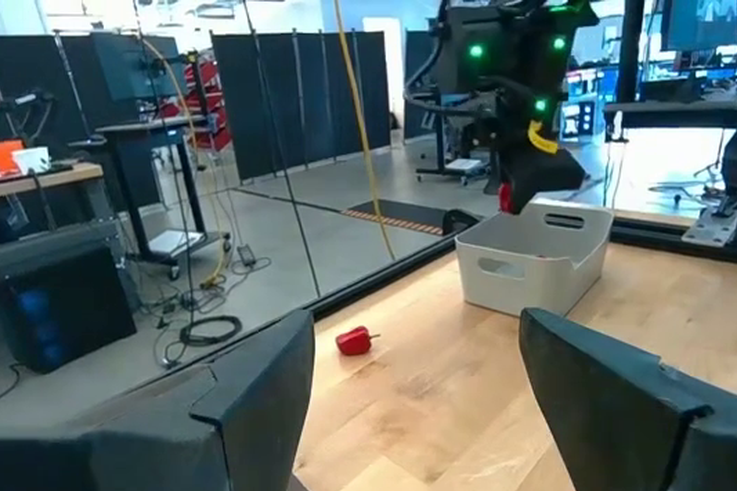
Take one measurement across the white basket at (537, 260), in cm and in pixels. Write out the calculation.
Real span: about 19.0 cm
Edges: (456, 247), (602, 268)
Apparent span = sqrt((602 - 456)^2 + (268 - 247)^2) = 148 px
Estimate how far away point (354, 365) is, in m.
0.468
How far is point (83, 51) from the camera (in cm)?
333.8
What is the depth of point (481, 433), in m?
0.363
